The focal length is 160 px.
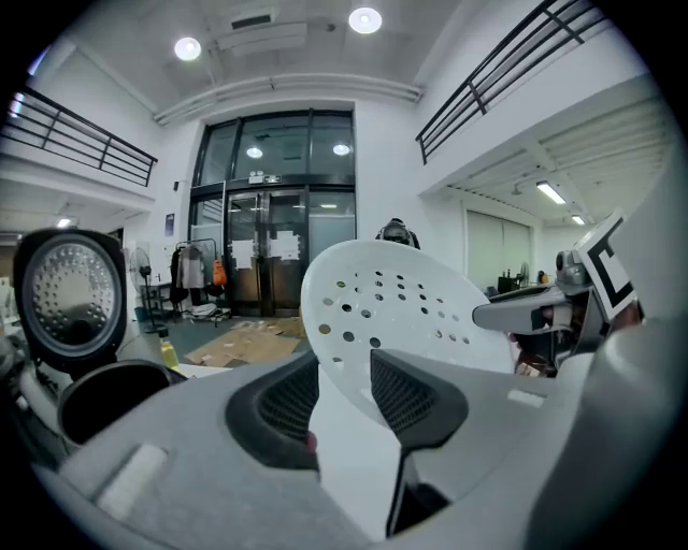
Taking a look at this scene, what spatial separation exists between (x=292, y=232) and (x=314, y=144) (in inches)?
74.79

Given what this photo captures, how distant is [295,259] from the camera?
9.548 ft

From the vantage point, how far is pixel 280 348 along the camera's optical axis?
1867mm

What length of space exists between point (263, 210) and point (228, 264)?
4.174 ft

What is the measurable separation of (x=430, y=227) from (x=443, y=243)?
420 mm

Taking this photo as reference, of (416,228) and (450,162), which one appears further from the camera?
(416,228)

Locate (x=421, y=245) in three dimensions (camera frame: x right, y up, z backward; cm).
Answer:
(148.1, 50.7, -279.9)

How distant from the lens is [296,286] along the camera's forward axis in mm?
2964

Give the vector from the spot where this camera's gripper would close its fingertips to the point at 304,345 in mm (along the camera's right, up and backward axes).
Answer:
(-496, -904, -1886)

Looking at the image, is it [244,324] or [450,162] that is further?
[244,324]

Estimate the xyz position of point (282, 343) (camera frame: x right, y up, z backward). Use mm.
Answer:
(-803, -951, -2007)

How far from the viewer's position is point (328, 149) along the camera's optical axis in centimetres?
278.8

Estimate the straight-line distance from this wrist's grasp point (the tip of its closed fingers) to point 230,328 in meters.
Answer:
3.013

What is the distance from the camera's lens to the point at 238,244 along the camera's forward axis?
9.092 feet

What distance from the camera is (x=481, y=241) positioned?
294.2 centimetres

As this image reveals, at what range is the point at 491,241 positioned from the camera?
2974mm

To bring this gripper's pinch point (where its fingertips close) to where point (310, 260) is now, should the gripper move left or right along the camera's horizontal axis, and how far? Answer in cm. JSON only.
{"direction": "left", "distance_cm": 59.7}

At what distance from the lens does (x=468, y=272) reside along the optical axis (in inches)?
115.93

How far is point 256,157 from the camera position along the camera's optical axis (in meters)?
2.691

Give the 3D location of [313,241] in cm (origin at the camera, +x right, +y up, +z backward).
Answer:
(-53.1, 58.9, -295.3)

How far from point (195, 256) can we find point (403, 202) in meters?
3.951

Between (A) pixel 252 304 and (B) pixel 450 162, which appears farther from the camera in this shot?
(A) pixel 252 304

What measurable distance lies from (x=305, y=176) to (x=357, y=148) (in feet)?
3.581

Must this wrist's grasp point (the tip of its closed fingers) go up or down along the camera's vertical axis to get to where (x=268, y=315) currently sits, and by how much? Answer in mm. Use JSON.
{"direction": "down", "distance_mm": 781}

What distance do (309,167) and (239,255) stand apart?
7.130 feet
